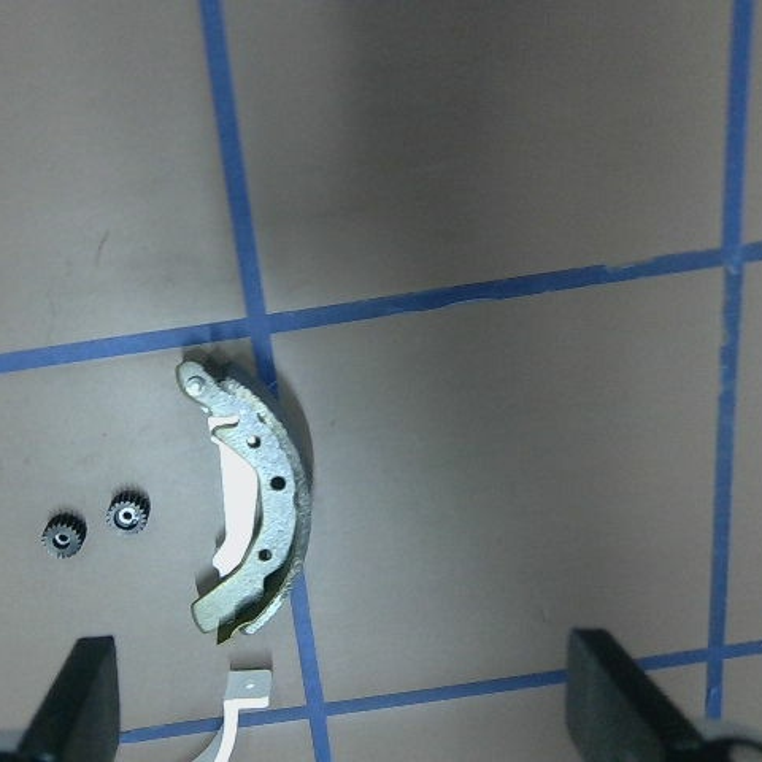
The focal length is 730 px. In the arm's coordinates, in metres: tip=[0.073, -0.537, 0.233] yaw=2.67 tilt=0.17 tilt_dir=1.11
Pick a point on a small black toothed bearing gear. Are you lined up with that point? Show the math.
Small black toothed bearing gear: pixel (65, 531)
Going straight down, the gripper lands at: (302, 368)
Offset right in the picture ≈ -0.131 m
Offset up in the picture ≈ -0.090 m
Picture right, in the arm's axes = (cos(yaw), sin(yaw)) = (cos(2.67), sin(2.67)) = (-0.891, 0.454)
Picture up, in the arm's axes = (-sin(yaw), cos(yaw)) = (-0.454, -0.891)
Move = offset right · picture right + offset up · picture up = -0.131 · (-0.891, 0.454) + (-0.090) · (-0.454, -0.891) = (0.158, 0.021) m
Goal = tip + move = (0.073, -0.537) + (0.158, 0.021) = (0.231, -0.516) m
Length of the move = √(0.158² + 0.021²) = 0.159 m
Lined up (within 0.02 m)? 0.159 ≥ 0.02, so no
